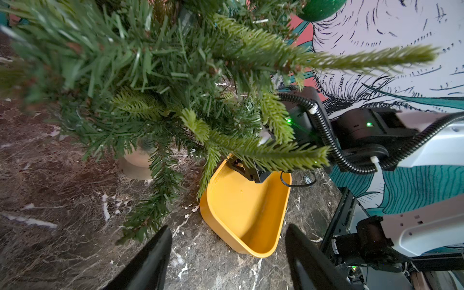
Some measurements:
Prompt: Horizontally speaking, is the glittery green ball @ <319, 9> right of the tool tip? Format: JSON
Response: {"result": true}

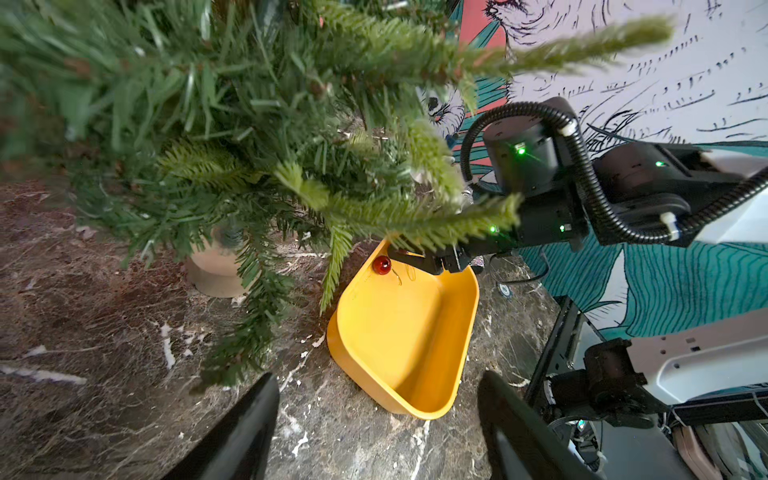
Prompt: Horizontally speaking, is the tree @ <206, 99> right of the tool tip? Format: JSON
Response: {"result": false}

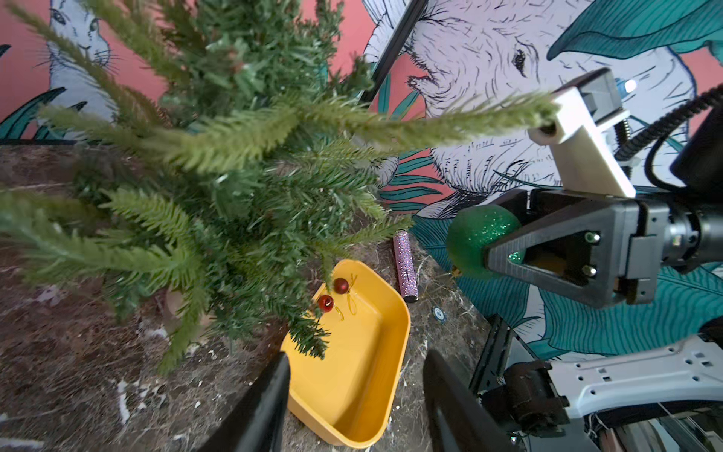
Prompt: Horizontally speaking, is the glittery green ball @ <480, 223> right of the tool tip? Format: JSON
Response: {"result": true}

